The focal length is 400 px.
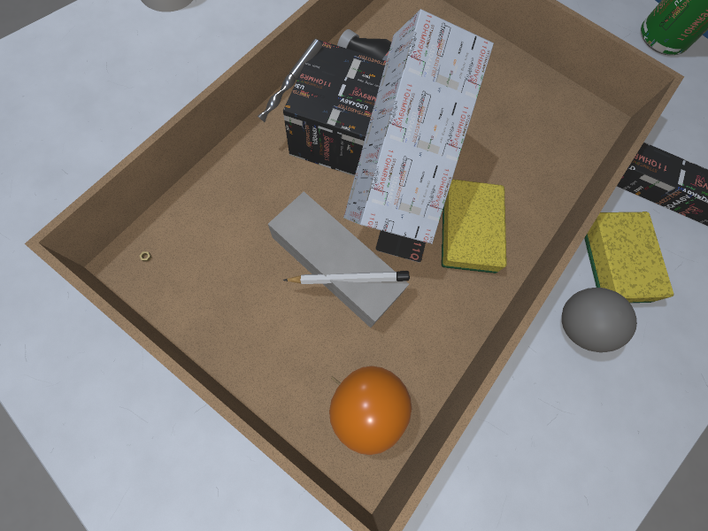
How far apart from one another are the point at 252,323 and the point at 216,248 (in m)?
0.095

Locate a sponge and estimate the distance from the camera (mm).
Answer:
(474, 227), 442 mm

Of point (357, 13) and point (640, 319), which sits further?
point (357, 13)

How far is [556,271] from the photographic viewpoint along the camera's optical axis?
384 millimetres

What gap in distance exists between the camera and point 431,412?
0.405m

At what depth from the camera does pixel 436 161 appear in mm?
356

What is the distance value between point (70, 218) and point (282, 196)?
0.678 feet

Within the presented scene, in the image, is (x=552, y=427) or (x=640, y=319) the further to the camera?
(x=640, y=319)

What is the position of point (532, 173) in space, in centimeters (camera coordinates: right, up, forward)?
(22.3, 11.4, 50.1)

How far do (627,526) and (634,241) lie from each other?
0.955 feet

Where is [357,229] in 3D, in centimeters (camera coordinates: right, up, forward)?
(0.4, 4.1, 46.1)

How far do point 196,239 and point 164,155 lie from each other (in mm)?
93

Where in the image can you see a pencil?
[351,277]

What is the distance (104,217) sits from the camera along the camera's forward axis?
15.92 inches

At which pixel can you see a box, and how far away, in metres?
(418, 126), 0.345 metres

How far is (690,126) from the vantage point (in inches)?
21.50

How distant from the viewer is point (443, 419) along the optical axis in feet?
1.230

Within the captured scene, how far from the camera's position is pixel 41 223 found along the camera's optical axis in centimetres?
43.9

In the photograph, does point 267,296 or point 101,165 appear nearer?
point 267,296

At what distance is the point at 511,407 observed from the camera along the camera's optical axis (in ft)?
1.362
